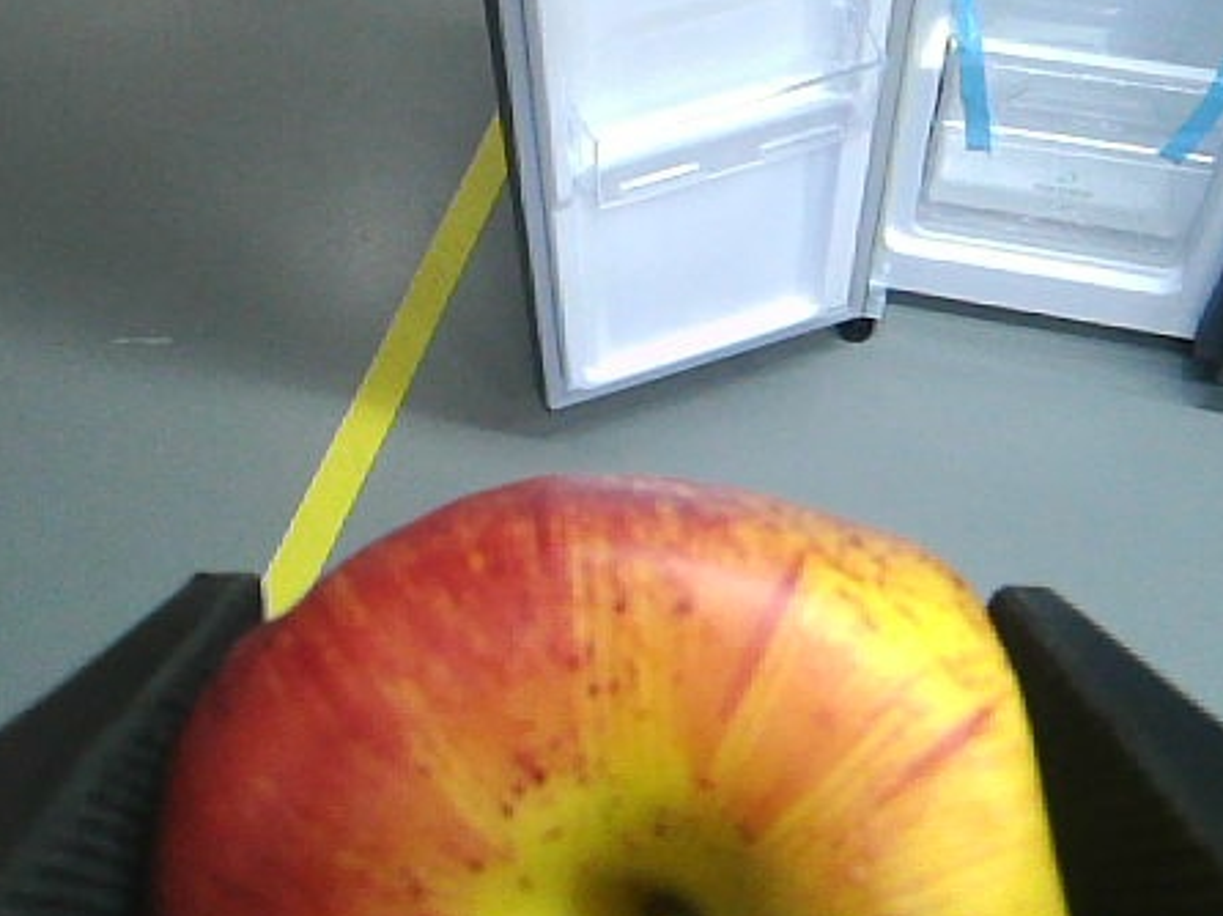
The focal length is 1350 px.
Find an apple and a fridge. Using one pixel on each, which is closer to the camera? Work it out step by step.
Apple: pixel (612, 761), depth ≈ 9.0 cm
Fridge: pixel (873, 12), depth ≈ 117.1 cm
Comparison: 9.0 < 117.1
Answer: apple
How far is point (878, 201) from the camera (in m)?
1.40
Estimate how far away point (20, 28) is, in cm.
203.8
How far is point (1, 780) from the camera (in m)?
0.09
